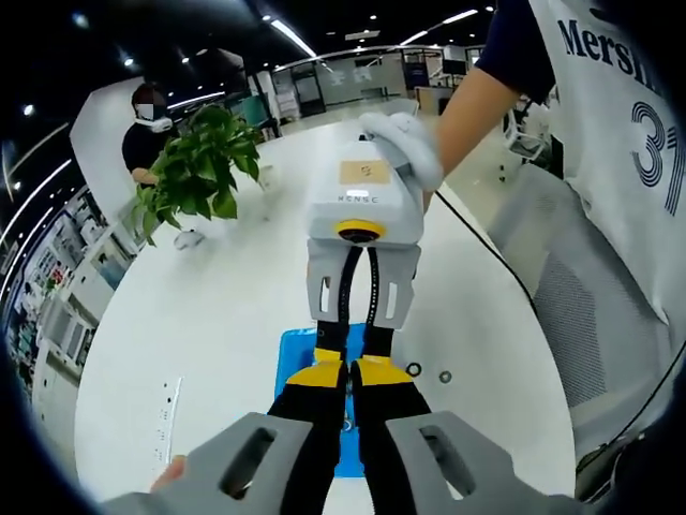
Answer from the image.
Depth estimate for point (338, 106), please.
~546 cm
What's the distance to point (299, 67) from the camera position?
~452 cm
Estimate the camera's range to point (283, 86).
~491 cm
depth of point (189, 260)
~52 cm
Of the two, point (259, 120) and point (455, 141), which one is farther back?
point (259, 120)
